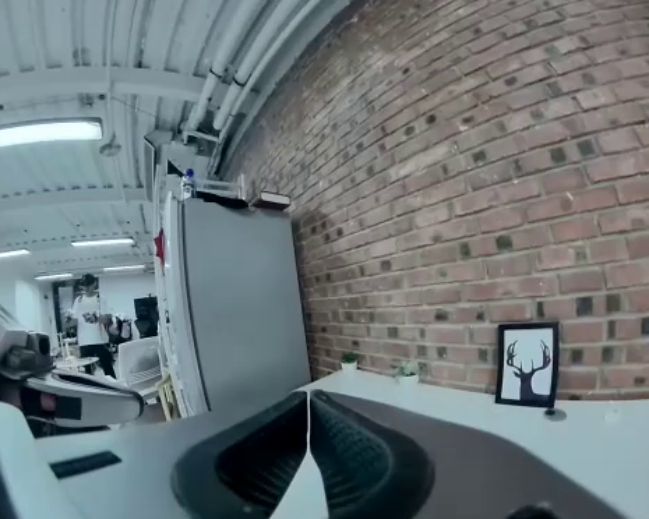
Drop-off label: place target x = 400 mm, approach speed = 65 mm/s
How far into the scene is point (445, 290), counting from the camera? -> 22.6 in.
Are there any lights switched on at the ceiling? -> Yes, several ceiling lights are on.
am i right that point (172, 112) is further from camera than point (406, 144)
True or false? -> True.
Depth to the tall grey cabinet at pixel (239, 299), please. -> 30.4 in.
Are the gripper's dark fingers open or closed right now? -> The fingers look closed or very nearly closed, with their tips almost together.
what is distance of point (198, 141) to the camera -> 65.5 in.
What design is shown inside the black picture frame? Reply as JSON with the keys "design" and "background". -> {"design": "dark silhouette of a deer's head with antlers", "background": "white"}
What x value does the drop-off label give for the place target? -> 400 mm
